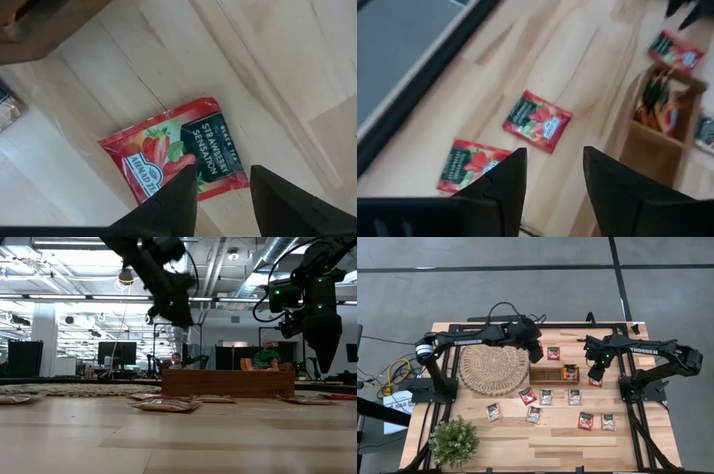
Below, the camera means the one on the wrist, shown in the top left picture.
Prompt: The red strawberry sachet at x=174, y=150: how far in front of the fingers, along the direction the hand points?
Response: 4.6 cm

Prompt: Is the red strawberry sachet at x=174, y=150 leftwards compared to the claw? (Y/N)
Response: Y

